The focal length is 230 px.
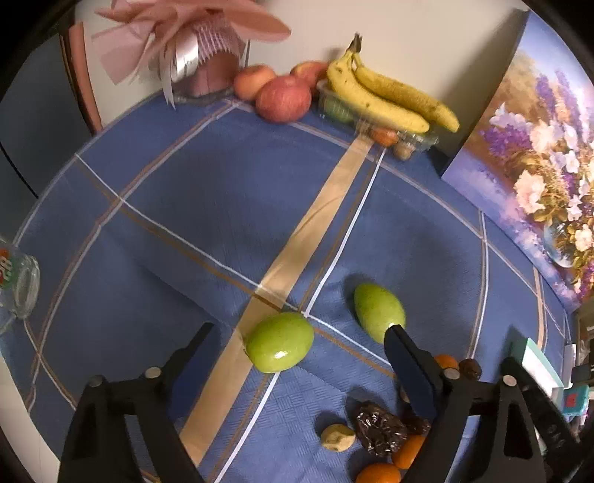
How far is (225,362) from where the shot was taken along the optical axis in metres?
0.156

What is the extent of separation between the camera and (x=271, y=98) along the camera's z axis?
23.9cm

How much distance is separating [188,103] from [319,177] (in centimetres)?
26.4

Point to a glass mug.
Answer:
(16,282)

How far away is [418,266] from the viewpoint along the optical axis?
21.9 centimetres

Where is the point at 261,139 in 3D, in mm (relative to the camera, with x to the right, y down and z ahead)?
(-50, -154, 256)

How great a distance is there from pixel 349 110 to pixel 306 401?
1.126 ft

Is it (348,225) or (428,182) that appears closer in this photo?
(348,225)

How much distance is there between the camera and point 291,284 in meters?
0.189

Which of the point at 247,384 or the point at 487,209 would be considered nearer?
the point at 247,384

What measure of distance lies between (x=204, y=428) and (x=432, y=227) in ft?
1.026

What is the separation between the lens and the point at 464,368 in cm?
16.4

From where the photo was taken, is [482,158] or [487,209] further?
[487,209]

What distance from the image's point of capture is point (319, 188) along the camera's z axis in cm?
23.5

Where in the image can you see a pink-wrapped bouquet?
[193,41]

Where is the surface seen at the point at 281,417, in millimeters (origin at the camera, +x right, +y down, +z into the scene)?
(-14, 120, 146)

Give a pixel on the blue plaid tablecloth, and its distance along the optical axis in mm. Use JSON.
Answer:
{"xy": [208, 208], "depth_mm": 204}

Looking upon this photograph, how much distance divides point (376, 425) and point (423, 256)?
6.91 inches

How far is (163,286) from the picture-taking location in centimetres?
16.8

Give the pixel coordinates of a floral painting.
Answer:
(534, 164)

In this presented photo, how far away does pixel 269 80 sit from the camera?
0.777ft
